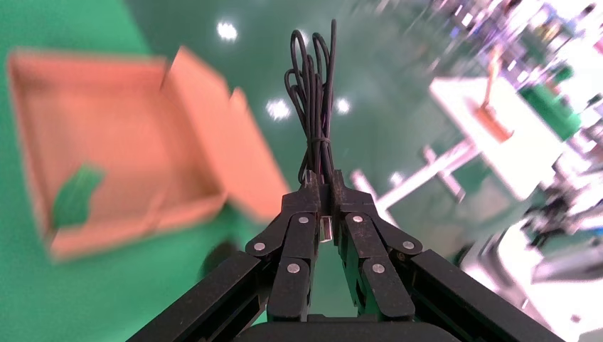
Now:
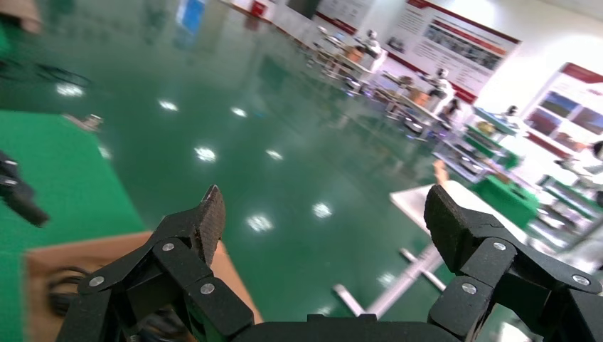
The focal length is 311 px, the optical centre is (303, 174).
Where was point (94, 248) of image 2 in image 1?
[92, 73]
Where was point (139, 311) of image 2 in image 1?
on the gripper
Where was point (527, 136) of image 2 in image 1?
[594, 45]
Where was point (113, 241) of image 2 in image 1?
[115, 69]
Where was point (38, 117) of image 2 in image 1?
out of view
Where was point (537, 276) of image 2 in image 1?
on the gripper
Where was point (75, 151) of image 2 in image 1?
out of view
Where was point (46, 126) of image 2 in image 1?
out of view
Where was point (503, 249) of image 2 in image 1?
on the gripper
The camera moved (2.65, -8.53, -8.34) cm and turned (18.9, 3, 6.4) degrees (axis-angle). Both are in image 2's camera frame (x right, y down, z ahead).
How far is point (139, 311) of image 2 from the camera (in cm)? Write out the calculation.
Match in image 1: it moves with the camera, so can't triangulate
Estimated depth ≈ 9.3 cm
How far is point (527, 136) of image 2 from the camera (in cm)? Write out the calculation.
Match in image 1: (594, 45)
Lens distortion: small
Corrected for the turn = (594, 45) rotated by (-18.9, -3, -6.4) degrees = (533, 131)
Parallax in x = 533 − 527 = 6 px, too small to triangulate
Estimated depth ≈ 497.6 cm
